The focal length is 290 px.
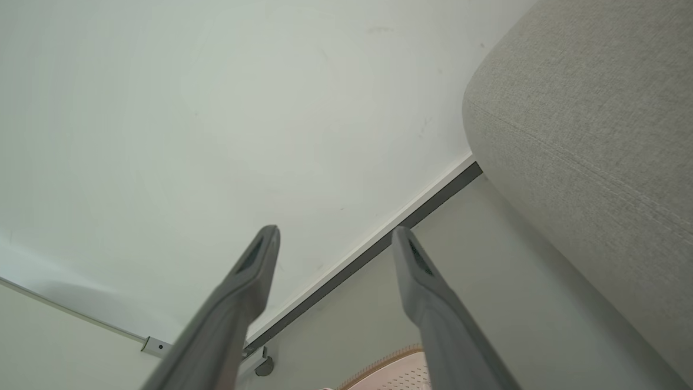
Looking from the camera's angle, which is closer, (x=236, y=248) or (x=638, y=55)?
(x=638, y=55)

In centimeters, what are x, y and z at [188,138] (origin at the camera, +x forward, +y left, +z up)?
(65.4, 36.4, 13.0)

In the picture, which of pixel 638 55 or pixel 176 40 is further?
pixel 176 40

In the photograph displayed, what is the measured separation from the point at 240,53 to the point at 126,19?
21.2 centimetres

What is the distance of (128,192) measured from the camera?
70.6 centimetres

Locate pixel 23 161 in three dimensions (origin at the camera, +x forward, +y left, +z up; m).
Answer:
(0.635, 0.775, 0.084)

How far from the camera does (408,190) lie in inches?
30.54

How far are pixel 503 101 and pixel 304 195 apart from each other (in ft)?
1.724

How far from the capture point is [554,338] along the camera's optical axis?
43.2cm

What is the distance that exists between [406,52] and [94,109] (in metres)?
0.675

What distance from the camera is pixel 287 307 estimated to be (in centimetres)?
95.7

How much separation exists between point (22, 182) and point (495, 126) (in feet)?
3.394

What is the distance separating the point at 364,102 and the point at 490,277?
1.496ft

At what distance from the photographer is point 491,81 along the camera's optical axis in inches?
14.18

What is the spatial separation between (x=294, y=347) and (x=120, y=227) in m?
0.635

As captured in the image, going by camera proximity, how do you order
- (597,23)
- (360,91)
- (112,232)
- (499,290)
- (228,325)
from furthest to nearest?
(112,232)
(360,91)
(499,290)
(597,23)
(228,325)

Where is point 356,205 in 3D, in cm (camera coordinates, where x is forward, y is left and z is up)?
(78.7, -2.5, -3.0)

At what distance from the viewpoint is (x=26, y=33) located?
51.6 centimetres

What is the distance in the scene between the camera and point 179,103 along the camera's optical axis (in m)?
0.615

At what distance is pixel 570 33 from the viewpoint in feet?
0.904

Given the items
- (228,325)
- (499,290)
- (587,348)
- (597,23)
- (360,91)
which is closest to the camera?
(228,325)

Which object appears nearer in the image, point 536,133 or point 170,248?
point 536,133

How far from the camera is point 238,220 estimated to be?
77.8 centimetres
